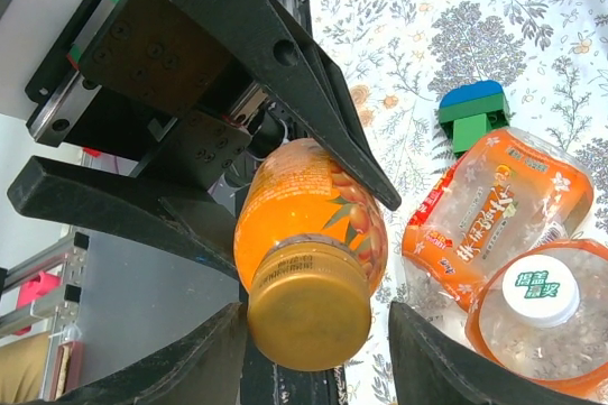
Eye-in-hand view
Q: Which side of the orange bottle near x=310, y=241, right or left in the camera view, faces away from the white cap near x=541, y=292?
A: left
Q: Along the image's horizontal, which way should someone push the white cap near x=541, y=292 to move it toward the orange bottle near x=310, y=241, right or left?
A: left
